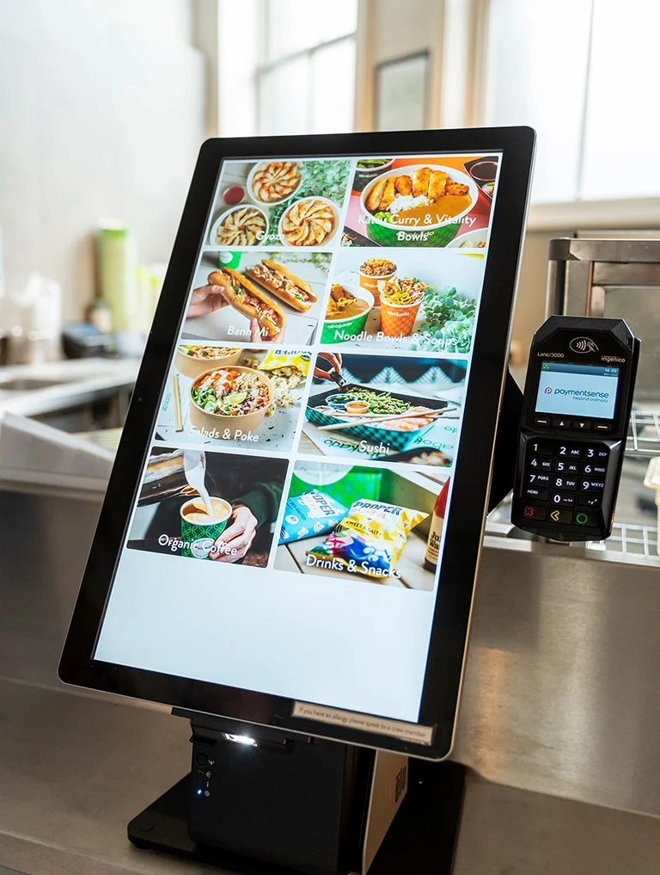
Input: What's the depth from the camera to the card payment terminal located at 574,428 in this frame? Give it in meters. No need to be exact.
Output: It's 0.89 meters away.
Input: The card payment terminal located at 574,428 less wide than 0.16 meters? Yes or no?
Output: yes
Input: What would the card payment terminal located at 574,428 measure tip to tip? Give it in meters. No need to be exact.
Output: Roughly 0.17 meters.
